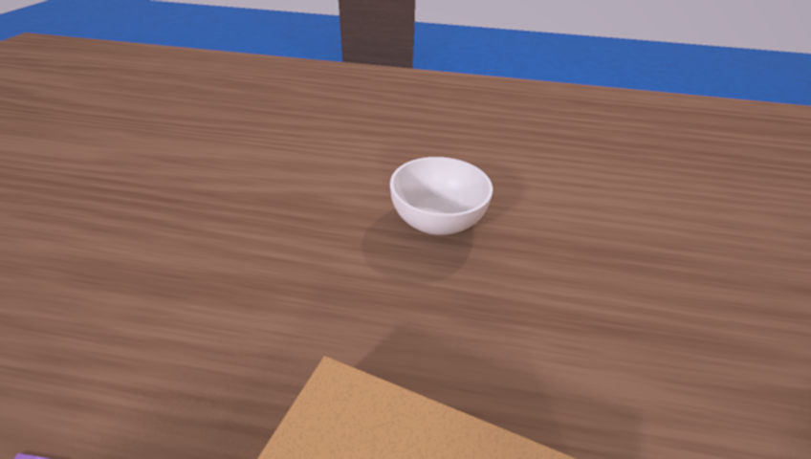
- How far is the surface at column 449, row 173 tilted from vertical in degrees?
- Approximately 16 deg.
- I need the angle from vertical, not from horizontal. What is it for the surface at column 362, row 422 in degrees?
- Approximately 90 deg.
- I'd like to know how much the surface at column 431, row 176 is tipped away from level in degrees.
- Approximately 67 deg.
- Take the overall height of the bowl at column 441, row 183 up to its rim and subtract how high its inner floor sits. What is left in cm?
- Approximately 3.4 centimeters.
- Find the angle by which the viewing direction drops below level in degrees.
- Approximately 41 deg.
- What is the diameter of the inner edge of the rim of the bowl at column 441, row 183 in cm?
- Approximately 8.4 centimeters.
